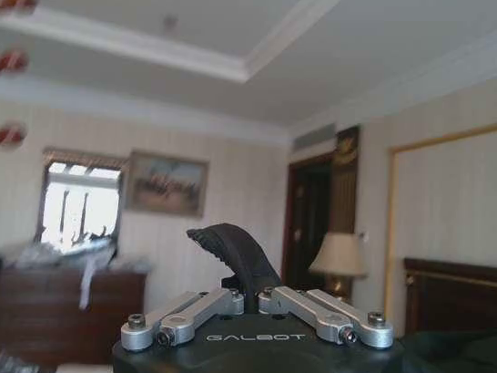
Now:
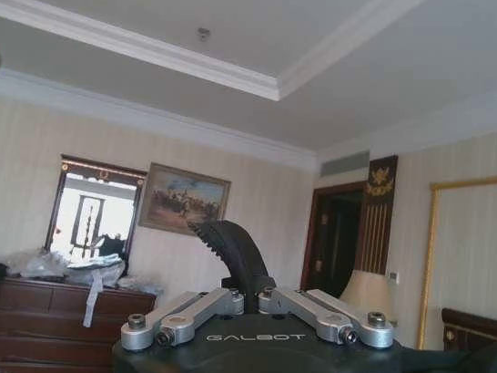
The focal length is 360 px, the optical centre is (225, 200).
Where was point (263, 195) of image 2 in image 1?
[241, 173]
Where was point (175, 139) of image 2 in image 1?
[152, 125]
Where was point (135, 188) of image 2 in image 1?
[118, 173]
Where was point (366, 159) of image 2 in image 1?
[333, 131]
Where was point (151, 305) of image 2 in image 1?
[142, 283]
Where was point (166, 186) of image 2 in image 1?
[147, 171]
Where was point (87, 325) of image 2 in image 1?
[83, 307]
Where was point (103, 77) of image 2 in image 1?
[77, 69]
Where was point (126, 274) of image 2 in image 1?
[116, 257]
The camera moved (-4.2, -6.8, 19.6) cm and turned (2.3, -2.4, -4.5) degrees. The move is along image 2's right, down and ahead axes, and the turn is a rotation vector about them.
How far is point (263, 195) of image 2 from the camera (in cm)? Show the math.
Same point in image 1: (241, 173)
Lens distortion: small
Without the rotation = (241, 173) rotated by (-2.3, 2.4, 4.5) degrees = (258, 189)
Shift in y = 189 - 195 = -6 px, too small to triangulate
Depth by eye ≈ 376.4 cm
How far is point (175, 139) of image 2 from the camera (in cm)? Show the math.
Same point in image 1: (152, 125)
Lens distortion: small
Without the rotation = (152, 125) rotated by (-2.3, 2.4, 4.5) degrees = (174, 136)
Shift in y = 136 - 139 = -3 px, too small to triangulate
Depth by eye ≈ 349.3 cm
